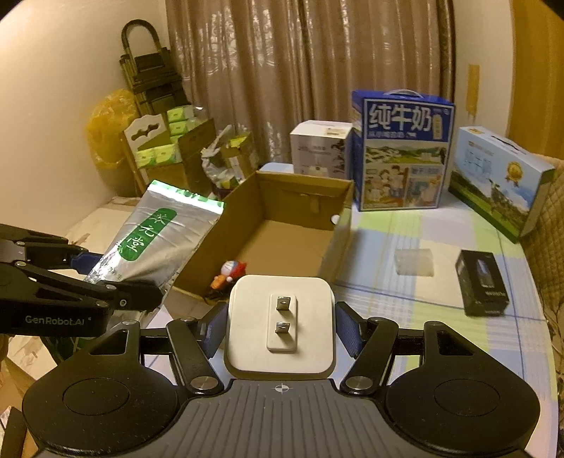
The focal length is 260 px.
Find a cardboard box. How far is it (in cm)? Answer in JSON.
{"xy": [504, 181], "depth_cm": 45.2}
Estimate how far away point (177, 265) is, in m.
0.189
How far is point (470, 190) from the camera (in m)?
0.576
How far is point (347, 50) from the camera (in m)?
1.158
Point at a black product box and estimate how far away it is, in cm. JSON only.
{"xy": [482, 288], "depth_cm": 34.8}
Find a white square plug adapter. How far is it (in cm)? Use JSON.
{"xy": [281, 323], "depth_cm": 11.5}
